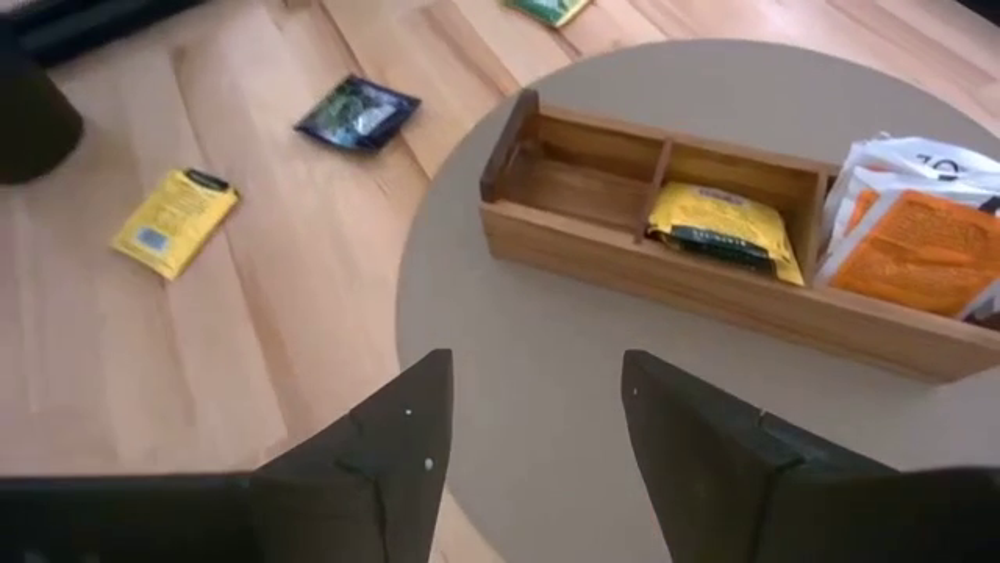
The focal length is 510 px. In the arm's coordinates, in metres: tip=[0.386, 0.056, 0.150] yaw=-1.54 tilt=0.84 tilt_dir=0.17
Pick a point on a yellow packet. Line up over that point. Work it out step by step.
Yellow packet: pixel (725, 229)
Spot straight below the gripper: (564, 466)
Offset right in the image ≈ 0.082 m
Offset up in the image ≈ 0.101 m
Image right, in the arm's axes = (cos(yaw), sin(yaw)) = (cos(-1.54), sin(-1.54)) = (0.031, -1.000)
Image up, in the arm's axes = (-sin(yaw), cos(yaw)) = (1.000, 0.031)
Move = offset right × image right + offset up × image up = 0.082 × (0.031, -1.000) + 0.101 × (1.000, 0.031) = (0.104, -0.079) m
New position = tip + move = (0.386, 0.056) + (0.104, -0.079) = (0.490, -0.023) m
Length of the move = √(0.104² + (-0.079)²) = 0.131 m
Lined up before the move (within 0.02 m)? 0.131 ≥ 0.02, so no
